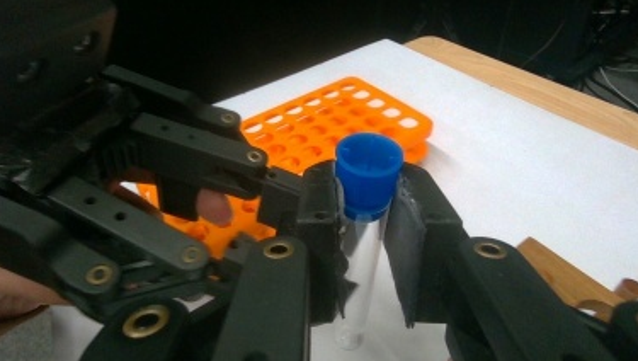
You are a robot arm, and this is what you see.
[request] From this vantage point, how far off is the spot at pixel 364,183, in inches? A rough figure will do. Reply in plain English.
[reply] The spot at pixel 364,183 appears at a camera distance of 3 inches.
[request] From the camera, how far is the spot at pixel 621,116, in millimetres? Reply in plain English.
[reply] Measured from the camera, the spot at pixel 621,116 is 411 millimetres away.
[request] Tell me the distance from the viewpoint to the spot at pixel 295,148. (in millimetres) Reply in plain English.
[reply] The spot at pixel 295,148 sits 320 millimetres from the camera.
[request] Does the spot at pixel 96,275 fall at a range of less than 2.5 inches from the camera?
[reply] no
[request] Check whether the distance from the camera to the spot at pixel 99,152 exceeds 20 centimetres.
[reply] no
